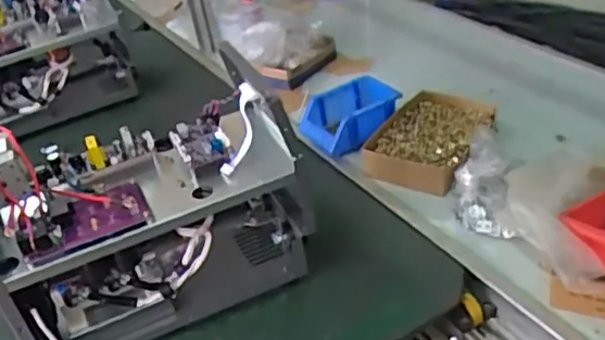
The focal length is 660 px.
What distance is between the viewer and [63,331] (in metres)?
0.780

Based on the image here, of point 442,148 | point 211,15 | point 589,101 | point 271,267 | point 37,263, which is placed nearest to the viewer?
point 37,263

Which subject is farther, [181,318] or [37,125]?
[37,125]

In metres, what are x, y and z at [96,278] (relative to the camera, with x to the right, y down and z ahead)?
(-0.236, 0.124, 0.745)

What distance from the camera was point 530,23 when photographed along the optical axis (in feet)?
5.207

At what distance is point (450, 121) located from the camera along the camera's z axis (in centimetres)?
110.4

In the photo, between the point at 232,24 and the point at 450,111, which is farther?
the point at 232,24

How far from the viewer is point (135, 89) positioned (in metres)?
1.348

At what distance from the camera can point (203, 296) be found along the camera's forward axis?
0.847 m

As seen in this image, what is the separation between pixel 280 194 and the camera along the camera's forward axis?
0.888m

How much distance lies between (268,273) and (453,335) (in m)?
0.251

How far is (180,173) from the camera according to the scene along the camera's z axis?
80.2cm

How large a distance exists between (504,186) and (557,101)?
16.39 inches

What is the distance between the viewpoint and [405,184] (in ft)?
3.456

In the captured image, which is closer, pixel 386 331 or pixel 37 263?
pixel 37 263

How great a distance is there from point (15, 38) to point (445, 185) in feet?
2.735

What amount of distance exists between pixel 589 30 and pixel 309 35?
70.7 cm

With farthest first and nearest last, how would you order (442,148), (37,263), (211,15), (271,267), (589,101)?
(211,15)
(589,101)
(442,148)
(271,267)
(37,263)

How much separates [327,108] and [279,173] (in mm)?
401

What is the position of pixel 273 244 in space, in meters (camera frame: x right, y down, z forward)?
(-0.040, 0.102, 0.887)

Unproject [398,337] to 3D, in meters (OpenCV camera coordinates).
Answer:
(0.113, 0.198, 0.773)

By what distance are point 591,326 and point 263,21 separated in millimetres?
829

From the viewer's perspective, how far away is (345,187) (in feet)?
3.351
